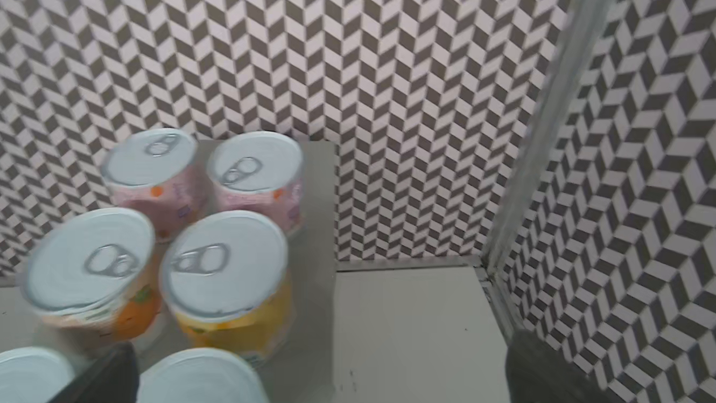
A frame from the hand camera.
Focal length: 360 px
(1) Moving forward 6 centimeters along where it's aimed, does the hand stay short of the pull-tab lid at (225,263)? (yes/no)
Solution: Yes.
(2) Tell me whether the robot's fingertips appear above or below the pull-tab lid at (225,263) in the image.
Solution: Below.
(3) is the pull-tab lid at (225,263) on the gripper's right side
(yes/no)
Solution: No.
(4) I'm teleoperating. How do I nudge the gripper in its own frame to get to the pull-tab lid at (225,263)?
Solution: Left: 4.9 centimeters, down: 6.3 centimeters, forward: 10.6 centimeters.
